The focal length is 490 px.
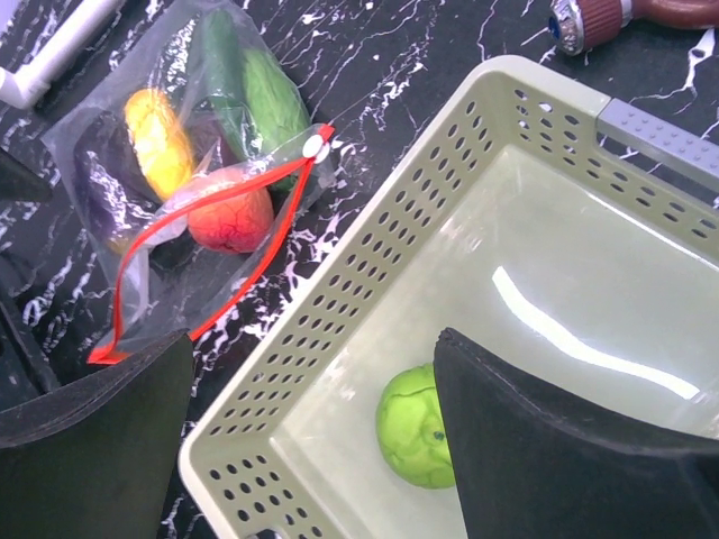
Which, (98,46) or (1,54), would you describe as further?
(1,54)

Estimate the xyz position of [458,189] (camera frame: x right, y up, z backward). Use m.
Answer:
(0.062, 0.051, -0.316)

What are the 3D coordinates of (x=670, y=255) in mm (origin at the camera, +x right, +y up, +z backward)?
(168, 8, -278)

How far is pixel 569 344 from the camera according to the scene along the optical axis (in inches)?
11.35

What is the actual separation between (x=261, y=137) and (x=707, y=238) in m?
0.268

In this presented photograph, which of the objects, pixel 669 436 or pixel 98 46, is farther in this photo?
pixel 98 46

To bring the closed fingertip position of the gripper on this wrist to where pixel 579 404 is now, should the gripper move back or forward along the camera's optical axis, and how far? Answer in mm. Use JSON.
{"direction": "back", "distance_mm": 58}

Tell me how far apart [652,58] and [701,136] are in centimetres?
5.7

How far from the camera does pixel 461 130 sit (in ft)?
0.896

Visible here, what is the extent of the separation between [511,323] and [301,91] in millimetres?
250

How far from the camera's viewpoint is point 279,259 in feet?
1.244

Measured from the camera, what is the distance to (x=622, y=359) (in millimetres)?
277

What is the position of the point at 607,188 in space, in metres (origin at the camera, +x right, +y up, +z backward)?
(0.138, 0.045, -0.284)

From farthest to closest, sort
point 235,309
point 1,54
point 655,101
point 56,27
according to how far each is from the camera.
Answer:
point 1,54
point 56,27
point 235,309
point 655,101

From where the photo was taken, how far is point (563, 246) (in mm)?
300

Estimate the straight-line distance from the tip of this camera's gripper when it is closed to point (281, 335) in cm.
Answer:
13.0

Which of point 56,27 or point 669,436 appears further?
point 56,27

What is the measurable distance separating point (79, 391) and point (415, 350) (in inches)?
9.88

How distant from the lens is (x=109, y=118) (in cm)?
37.9

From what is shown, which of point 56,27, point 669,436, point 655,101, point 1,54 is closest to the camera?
point 669,436

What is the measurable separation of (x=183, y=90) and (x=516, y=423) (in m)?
0.359

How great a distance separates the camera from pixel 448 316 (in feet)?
1.041

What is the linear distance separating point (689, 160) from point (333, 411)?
243 mm

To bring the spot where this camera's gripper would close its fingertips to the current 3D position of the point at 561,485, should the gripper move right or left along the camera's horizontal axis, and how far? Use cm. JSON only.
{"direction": "right", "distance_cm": 4.4}

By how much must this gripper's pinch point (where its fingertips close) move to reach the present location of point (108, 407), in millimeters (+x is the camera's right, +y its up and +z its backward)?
(-31, -5, 63)

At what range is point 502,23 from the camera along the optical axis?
13.64 inches

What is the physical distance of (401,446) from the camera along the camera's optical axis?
24.7cm
